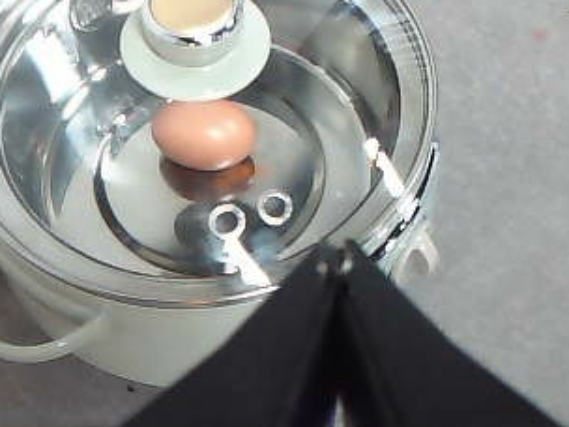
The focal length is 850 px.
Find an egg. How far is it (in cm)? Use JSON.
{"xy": [199, 133], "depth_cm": 45.3}
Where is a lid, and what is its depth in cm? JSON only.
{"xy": [195, 6], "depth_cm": 38.3}
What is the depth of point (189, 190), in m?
0.517
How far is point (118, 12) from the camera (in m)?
0.498
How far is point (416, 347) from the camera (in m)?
0.094
